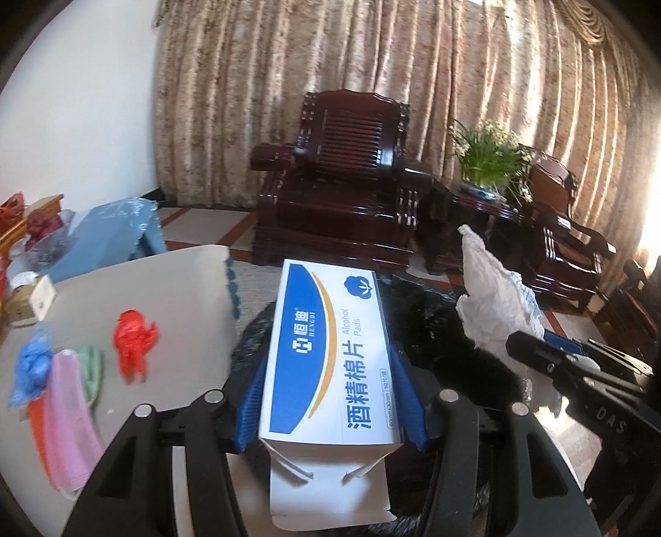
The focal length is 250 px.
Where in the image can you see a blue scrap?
(30,364)

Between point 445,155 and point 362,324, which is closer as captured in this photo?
point 362,324

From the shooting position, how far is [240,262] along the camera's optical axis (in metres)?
1.312

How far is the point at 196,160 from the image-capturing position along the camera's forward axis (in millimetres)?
1748

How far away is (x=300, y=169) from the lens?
56.37 inches

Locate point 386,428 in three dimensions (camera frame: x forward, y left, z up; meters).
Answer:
(0.082, -0.021, -0.056)

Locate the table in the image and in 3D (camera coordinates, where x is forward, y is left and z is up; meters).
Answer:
(165, 289), at (0.341, 0.263, -0.013)

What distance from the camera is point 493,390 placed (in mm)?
253

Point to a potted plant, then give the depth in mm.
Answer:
(491,157), 1027 mm

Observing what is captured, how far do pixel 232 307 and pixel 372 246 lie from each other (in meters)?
0.872

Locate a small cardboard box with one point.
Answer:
(30, 301)

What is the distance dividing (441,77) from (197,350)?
2.003 meters

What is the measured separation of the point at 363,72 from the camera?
4.161 ft

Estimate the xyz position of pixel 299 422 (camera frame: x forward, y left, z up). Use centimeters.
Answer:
(8.0, 1.1, -5.0)

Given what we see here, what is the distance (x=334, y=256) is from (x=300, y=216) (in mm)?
246

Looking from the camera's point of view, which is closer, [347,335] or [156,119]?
[347,335]

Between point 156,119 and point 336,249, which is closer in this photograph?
point 336,249

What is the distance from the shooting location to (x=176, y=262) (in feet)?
1.310

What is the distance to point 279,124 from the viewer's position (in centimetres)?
158.1

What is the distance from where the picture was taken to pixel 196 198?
6.318ft

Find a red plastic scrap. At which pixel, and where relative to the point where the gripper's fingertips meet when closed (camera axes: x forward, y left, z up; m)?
(134, 340), offset (0.089, 0.222, -0.033)

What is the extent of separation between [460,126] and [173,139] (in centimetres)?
222.1

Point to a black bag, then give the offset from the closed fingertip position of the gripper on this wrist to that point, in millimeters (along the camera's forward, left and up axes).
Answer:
(434,326), offset (215, -152, -31)
